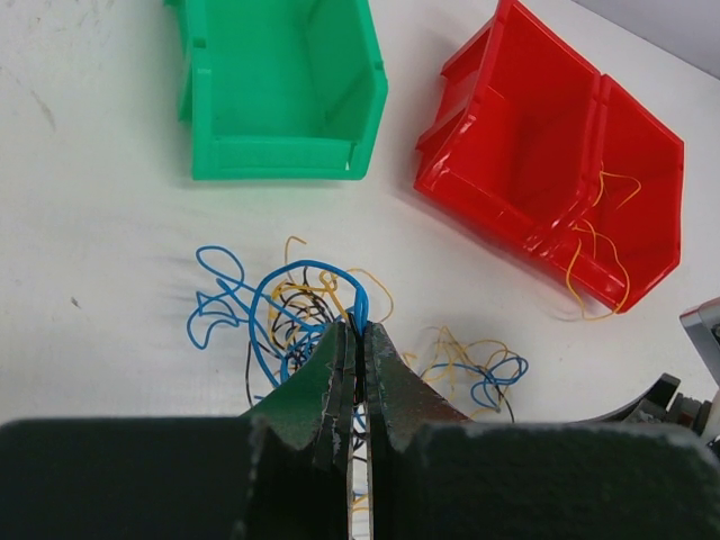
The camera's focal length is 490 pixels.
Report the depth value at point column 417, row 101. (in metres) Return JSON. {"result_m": 0.436}
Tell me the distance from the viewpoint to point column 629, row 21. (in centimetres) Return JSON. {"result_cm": 63.6}
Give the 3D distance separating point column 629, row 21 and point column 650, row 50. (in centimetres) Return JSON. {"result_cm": 5.1}
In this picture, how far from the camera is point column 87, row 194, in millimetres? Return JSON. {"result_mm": 297}
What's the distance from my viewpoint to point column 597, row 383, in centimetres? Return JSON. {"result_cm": 44.7}
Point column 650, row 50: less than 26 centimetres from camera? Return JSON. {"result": false}
